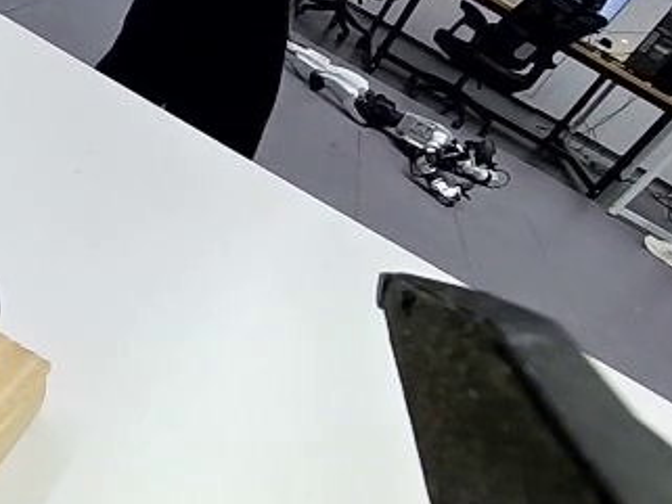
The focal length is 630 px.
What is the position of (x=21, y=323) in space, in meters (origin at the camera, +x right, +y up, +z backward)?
(-0.116, -0.027, -0.221)

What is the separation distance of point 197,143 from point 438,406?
33.4cm

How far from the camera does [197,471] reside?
221mm

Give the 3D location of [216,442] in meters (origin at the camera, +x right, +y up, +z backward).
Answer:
(-0.044, -0.071, -0.235)

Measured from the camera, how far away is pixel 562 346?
2.92 inches

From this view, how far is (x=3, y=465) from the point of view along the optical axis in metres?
0.18

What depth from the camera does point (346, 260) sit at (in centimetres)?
38.1

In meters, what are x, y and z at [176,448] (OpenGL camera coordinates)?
(-0.056, -0.070, -0.223)

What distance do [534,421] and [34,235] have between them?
243mm

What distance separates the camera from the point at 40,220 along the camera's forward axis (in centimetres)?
26.5

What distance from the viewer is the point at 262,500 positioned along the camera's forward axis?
229 mm

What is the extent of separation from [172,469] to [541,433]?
0.586 ft

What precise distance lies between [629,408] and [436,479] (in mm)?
29

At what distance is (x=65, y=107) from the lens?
0.34 m

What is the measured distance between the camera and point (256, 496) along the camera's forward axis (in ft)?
0.75

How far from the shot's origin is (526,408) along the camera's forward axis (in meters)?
0.07
